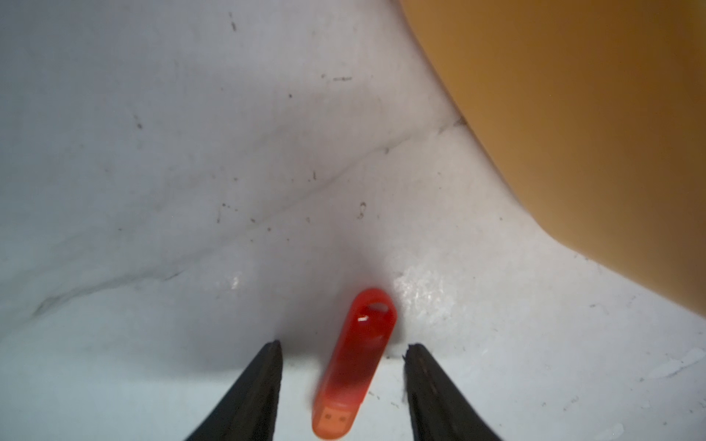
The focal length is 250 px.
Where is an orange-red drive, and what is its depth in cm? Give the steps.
Location: (371, 319)
Opposite edges: (331, 356), (374, 373)
Apparent size = √((374 − 331)² + (373 − 356)²) = 46 px
True size ≈ 1.8 cm
Distance = focal length × true size ÷ apparent size = 250 × 1.8 ÷ 46 = 9.8 cm
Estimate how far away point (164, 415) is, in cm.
9.8
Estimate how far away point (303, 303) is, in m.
0.093
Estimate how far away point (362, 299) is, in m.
0.093
